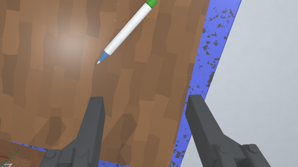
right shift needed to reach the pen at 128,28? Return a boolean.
false
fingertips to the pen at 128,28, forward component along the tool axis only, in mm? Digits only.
75
